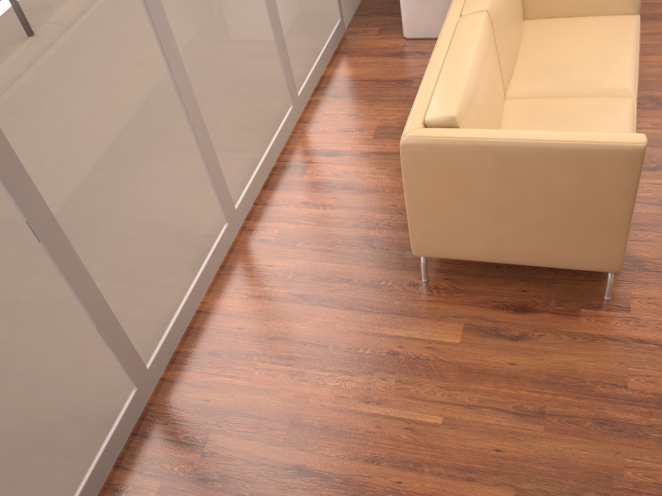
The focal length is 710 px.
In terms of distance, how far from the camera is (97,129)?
2.58 meters

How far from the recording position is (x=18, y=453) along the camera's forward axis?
90.4 inches

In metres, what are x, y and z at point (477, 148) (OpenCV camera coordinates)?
(0.54, -0.36, 2.63)

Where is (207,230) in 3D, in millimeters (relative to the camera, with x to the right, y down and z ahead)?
(-590, -83, 3399)

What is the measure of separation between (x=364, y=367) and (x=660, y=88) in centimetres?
239

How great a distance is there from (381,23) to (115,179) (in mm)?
2924

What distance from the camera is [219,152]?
11.3 feet

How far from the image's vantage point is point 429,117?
2.73 m

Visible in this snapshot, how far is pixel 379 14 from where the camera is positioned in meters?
5.15

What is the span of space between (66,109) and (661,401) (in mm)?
2366

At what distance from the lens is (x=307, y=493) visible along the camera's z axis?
2.57m

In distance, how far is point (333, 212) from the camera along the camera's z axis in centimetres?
369

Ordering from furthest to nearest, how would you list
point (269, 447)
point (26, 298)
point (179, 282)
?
point (179, 282) → point (269, 447) → point (26, 298)

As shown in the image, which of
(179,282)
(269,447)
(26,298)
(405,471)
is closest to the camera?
(26,298)

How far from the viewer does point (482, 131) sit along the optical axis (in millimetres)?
2637

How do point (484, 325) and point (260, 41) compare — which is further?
point (260, 41)

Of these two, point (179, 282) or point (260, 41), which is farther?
point (260, 41)

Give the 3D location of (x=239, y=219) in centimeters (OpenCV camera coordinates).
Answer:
(-48, -14, 369)

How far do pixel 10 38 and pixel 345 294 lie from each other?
1724 mm

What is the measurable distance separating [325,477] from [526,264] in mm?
1209

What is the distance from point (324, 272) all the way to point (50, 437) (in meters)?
1.45

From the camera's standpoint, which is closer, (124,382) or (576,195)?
(576,195)

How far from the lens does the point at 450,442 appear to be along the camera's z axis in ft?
8.61
